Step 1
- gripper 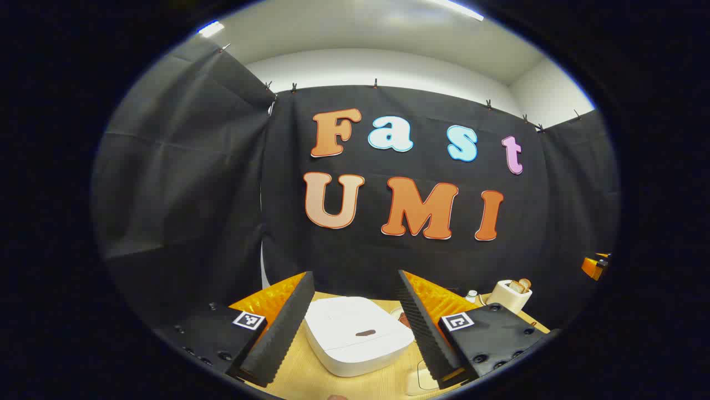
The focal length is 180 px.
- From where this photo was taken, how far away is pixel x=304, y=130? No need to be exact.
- roughly 900 mm
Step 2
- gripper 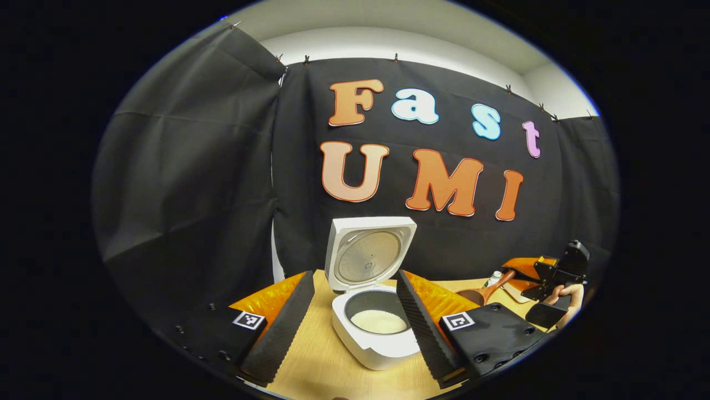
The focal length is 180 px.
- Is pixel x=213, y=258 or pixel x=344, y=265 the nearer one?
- pixel x=344, y=265
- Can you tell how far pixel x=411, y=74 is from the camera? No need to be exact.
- roughly 678 mm
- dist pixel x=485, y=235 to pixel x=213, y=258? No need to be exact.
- roughly 1261 mm
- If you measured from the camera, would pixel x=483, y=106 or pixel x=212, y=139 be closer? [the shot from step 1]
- pixel x=212, y=139
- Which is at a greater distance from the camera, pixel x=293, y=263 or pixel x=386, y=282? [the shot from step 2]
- pixel x=293, y=263
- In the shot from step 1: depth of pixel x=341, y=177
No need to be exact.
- roughly 865 mm
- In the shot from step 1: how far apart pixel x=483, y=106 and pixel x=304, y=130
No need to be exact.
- roughly 1158 mm
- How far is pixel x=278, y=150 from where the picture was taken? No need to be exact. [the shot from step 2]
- roughly 839 mm
